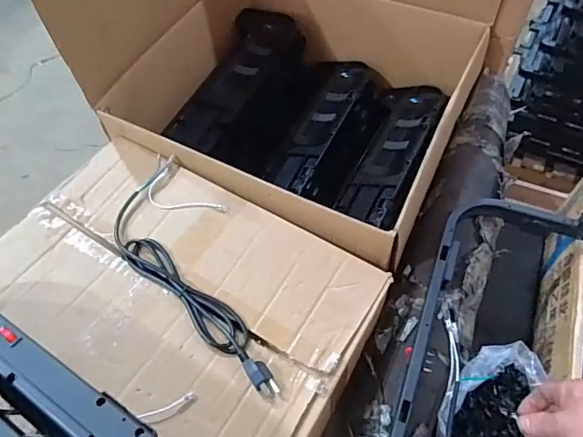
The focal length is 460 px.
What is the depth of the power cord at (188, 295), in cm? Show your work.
Opposite edges: (114, 224), (279, 390)
Actual span ≈ 34.0 cm
Span in pixels = √((279 - 114)² + (390 - 224)²) = 234 px
Depth = focal length · actual span / span in pixels = 460 · 34.0 / 234 = 66.8 cm
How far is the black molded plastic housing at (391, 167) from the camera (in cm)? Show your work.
Opposite edges: (426, 86), (366, 223)
Actual span ≈ 31.4 cm
Span in pixels = √((426 - 366)² + (223 - 86)²) = 150 px
Depth = focal length · actual span / span in pixels = 460 · 31.4 / 150 = 96.3 cm
